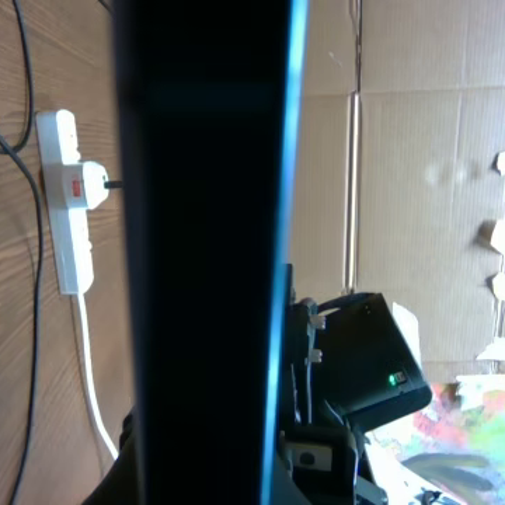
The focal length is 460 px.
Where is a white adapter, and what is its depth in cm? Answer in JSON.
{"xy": [76, 191], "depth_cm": 48.1}
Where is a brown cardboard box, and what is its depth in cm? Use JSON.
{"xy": [476, 63], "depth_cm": 80.8}
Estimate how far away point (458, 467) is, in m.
1.037
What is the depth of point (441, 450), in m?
1.029
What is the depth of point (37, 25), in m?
0.485
